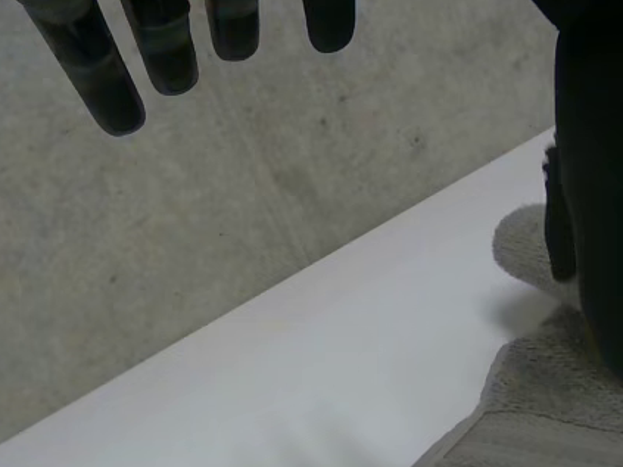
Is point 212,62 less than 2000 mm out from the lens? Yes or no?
Yes.
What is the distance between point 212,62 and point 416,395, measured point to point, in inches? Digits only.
18.5
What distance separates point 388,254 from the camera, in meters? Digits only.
0.649
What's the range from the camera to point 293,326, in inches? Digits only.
22.8
